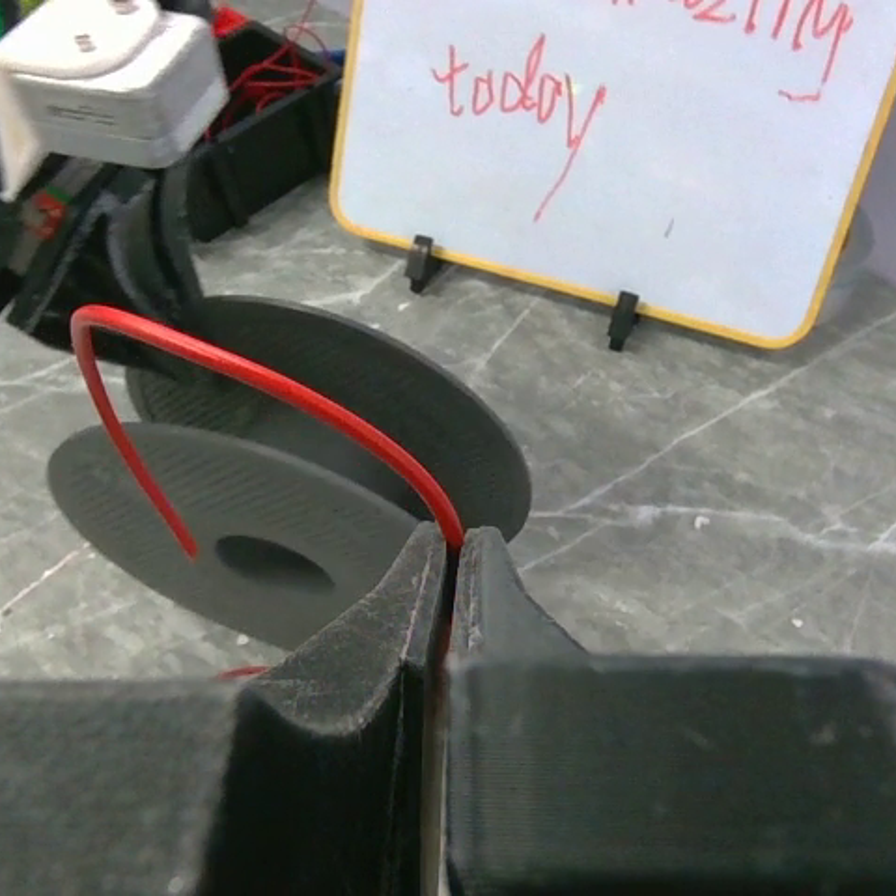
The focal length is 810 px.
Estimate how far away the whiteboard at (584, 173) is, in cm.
54.2
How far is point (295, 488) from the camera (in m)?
0.29
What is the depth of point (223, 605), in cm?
38.9
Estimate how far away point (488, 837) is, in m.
0.03
